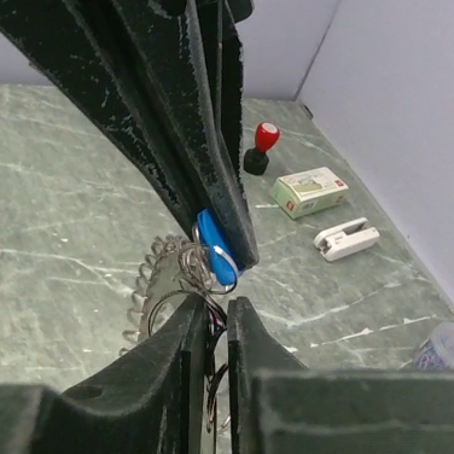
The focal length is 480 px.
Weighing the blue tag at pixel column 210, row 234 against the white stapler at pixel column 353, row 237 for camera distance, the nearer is the blue tag.
